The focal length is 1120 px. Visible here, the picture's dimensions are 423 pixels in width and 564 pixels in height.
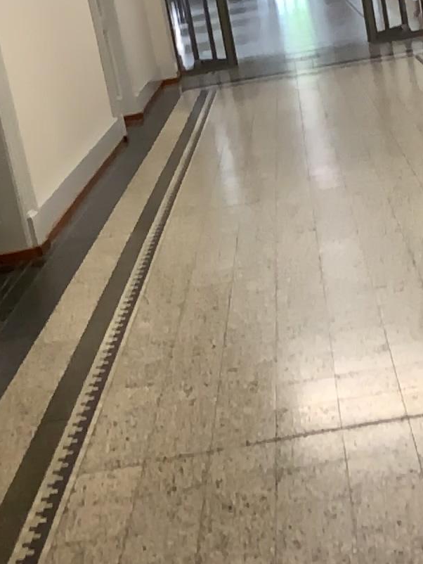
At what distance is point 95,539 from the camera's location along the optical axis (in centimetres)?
307

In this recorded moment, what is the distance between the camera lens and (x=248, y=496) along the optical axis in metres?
3.11

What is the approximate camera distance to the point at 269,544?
286 centimetres

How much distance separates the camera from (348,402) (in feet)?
11.7

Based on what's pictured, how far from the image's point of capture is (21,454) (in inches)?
143
